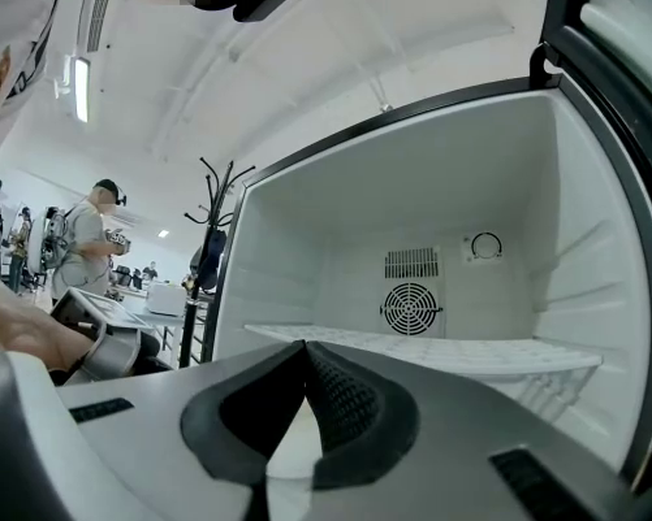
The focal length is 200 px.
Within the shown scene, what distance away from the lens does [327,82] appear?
233.6 cm

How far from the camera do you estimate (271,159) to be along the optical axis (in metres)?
3.827

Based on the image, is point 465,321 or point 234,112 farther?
point 234,112

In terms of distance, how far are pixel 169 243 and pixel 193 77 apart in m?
4.482

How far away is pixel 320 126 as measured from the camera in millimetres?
3097

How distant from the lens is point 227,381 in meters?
0.063

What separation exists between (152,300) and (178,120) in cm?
351.3

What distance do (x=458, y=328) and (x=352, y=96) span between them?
3513mm

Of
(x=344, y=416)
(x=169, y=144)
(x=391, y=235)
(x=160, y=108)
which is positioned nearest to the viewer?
(x=344, y=416)

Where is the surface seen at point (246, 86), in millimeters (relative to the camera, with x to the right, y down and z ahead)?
(-1209, -2804, 2309)

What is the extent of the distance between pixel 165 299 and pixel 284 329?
2300mm

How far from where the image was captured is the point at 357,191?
0.882 ft

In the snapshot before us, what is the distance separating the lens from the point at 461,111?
13.3 cm

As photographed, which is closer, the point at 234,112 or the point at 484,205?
the point at 484,205

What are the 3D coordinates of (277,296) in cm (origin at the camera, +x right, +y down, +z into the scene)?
(-8.0, 6.2, 32.0)

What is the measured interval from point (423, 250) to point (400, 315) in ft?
0.385

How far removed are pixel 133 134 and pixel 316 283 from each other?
5633 millimetres

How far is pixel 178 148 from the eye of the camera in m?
3.375

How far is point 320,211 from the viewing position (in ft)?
1.073

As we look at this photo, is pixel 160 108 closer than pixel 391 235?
No

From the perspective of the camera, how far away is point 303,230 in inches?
14.77

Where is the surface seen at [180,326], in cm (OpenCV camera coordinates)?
(-160.5, 77.8, 181.1)

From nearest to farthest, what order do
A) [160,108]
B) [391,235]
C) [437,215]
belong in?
[437,215] → [391,235] → [160,108]
